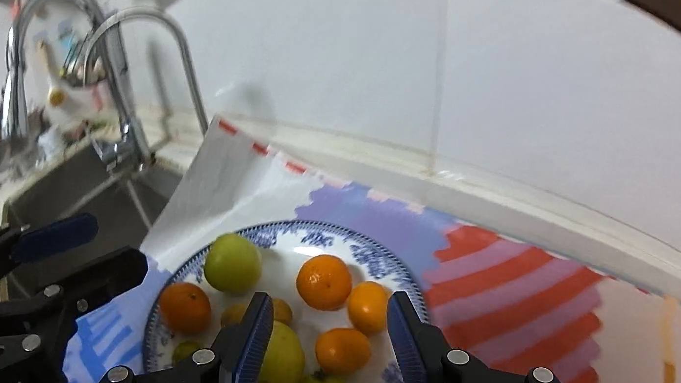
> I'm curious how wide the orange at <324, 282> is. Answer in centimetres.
Approximately 3.9 centimetres
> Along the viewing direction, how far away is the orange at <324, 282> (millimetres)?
Approximately 209 millimetres
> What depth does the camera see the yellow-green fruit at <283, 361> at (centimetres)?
Approximately 15.6 centimetres
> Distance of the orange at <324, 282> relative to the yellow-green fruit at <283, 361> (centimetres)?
Approximately 6.8 centimetres
